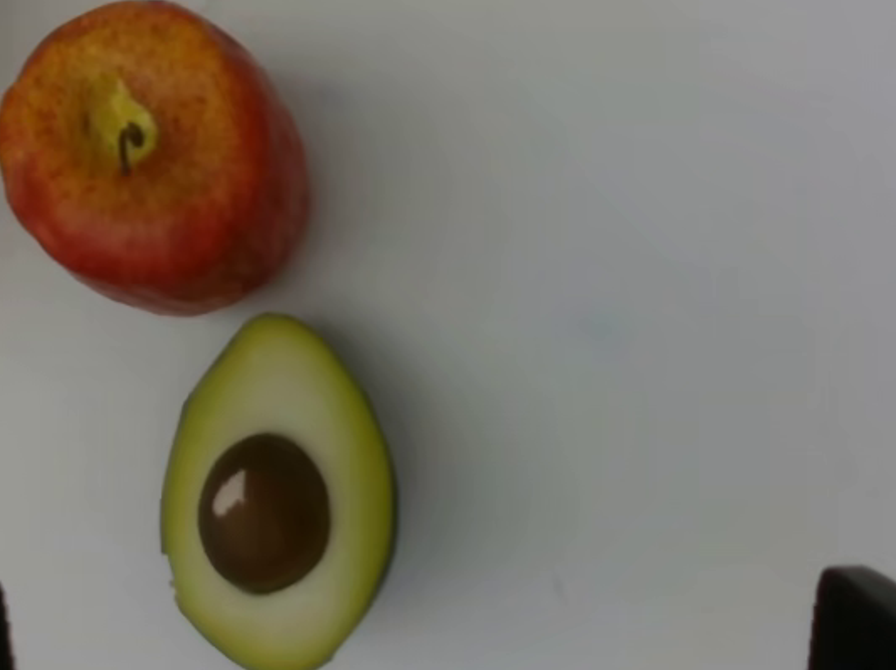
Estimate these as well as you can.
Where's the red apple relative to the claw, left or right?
left
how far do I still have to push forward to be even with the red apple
around 14.9 centimetres
